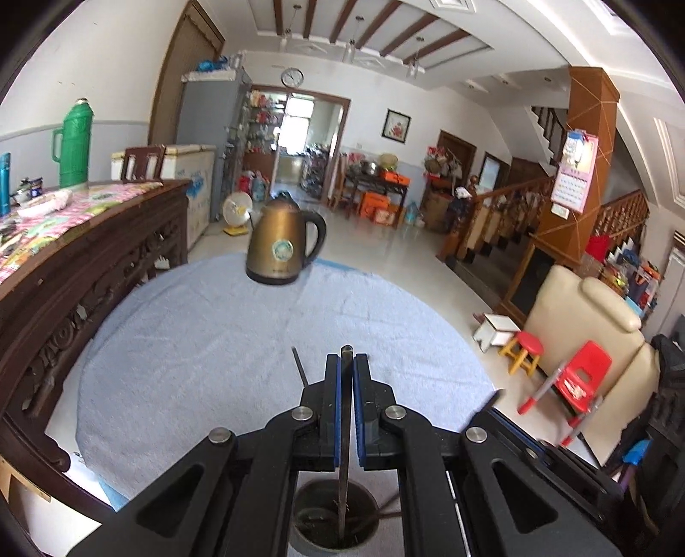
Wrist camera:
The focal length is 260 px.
Is the spot at pixel (x=189, y=285) more than 1 foot from where the picture was taken?
Answer: yes
Estimate depth: the spot at pixel (x=498, y=232). Report lengths in feet. Reply in plain English.
Answer: Looking through the camera, the spot at pixel (x=498, y=232) is about 10.2 feet away.
Find the distance between the spot at pixel (x=304, y=109) and the camera. Report lengths in feet. Reply in plain English.
Answer: Along the camera's viewing axis, the spot at pixel (x=304, y=109) is 12.3 feet out.
In the actual world, the spot at pixel (x=370, y=219) is how far from the spot at pixel (x=316, y=201) (feet)? Reply in plain English.
Answer: The Euclidean distance from the spot at pixel (x=370, y=219) to the spot at pixel (x=316, y=201) measures 3.4 feet.
How far does the spot at pixel (x=479, y=310) lie from the point of view of this shot (feet)? Reply in plain English.
Answer: The camera is separated from the spot at pixel (x=479, y=310) by 7.5 feet.
